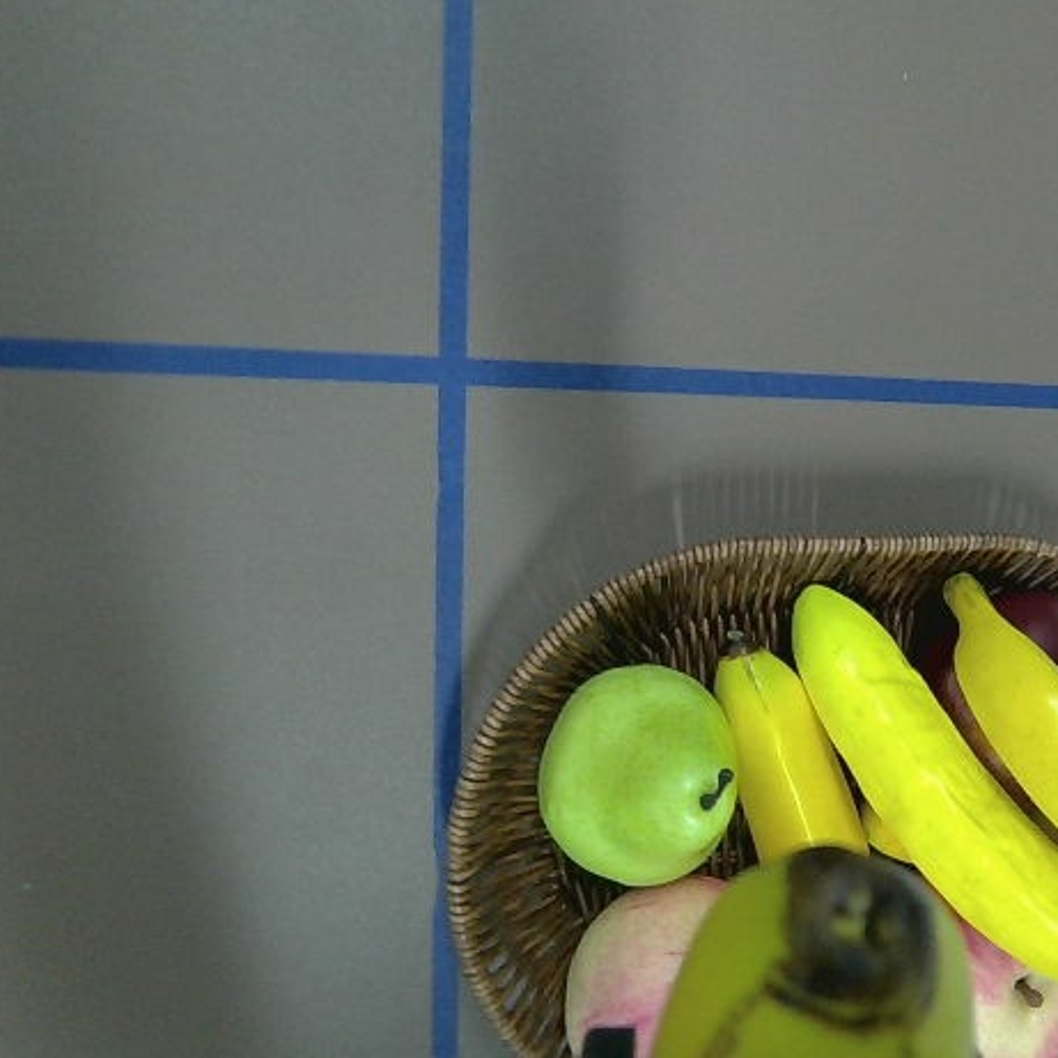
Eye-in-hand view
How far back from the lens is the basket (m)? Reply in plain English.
Roughly 0.401 meters.
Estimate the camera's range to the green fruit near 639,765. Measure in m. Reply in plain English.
Somewhere near 0.354 meters.
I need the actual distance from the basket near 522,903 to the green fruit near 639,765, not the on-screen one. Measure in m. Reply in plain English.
0.092 meters or so.
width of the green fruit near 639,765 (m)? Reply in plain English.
Approximately 0.070 meters.
